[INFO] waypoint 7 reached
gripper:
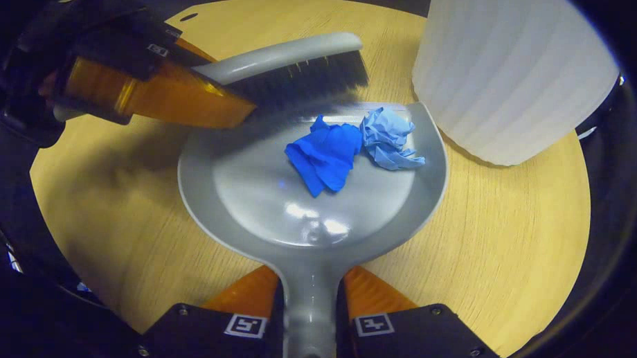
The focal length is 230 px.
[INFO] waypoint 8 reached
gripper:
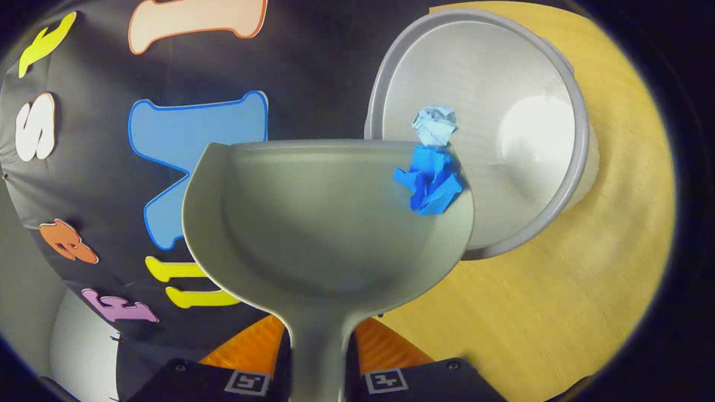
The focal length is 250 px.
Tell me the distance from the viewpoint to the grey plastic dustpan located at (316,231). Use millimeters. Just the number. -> 167
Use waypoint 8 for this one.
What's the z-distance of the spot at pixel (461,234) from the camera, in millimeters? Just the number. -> 141
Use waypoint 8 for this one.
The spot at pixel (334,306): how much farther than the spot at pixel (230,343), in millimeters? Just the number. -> 47
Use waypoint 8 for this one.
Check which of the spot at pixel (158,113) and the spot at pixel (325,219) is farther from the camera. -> spot at pixel (158,113)
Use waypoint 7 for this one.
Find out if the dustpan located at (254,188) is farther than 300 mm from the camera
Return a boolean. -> False
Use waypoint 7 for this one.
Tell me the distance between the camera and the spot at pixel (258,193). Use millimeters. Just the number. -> 172
